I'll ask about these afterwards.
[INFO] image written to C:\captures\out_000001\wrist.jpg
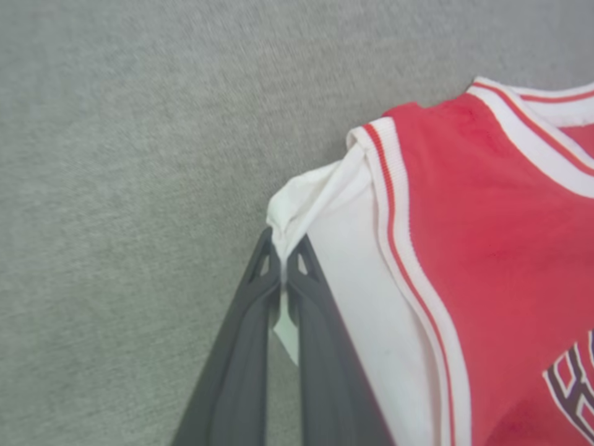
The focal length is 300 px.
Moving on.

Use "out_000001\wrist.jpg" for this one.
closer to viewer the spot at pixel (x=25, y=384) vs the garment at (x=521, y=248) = spot at pixel (x=25, y=384)
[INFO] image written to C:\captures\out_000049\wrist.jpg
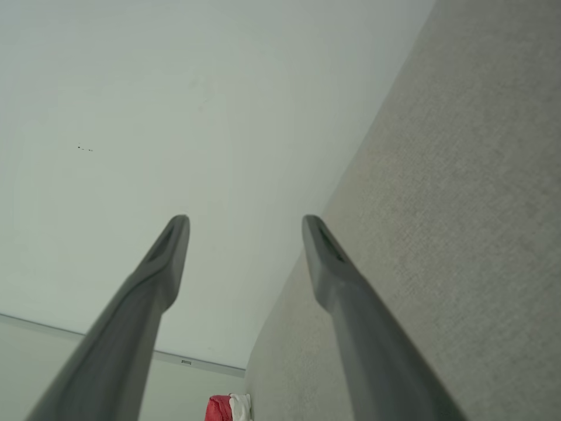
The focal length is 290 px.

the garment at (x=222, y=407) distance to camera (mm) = 556
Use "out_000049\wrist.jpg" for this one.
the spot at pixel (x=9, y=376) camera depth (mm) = 731
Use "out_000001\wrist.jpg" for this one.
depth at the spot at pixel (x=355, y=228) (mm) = 130
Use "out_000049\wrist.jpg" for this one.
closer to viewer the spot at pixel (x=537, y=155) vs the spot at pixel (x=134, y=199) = spot at pixel (x=537, y=155)
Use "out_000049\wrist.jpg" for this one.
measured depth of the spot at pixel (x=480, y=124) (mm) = 214
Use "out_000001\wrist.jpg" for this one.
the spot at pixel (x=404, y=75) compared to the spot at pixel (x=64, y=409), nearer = spot at pixel (x=64, y=409)
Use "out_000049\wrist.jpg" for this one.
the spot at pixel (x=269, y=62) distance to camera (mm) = 511
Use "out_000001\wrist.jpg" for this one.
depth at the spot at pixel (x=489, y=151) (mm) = 141
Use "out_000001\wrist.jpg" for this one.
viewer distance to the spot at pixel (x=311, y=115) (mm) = 139
